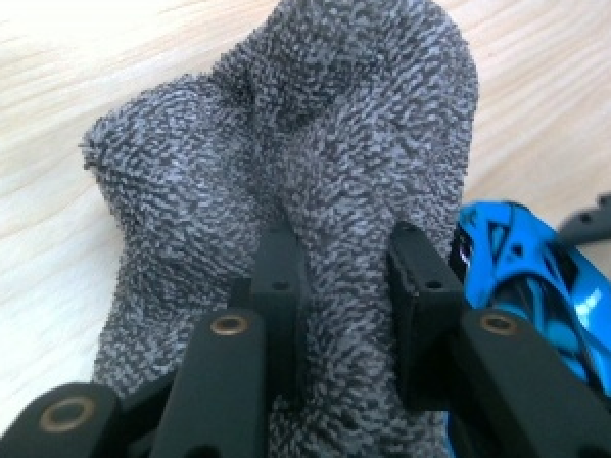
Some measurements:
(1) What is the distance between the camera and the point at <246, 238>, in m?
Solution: It's about 0.09 m away.
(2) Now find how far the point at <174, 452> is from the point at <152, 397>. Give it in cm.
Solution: Looks like 2 cm.
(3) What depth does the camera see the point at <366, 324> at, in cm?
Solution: 8 cm, roughly.
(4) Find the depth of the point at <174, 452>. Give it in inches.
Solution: About 2 in.
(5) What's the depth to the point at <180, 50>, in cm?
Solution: Close to 16 cm.
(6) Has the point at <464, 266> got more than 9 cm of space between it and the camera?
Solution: Yes.
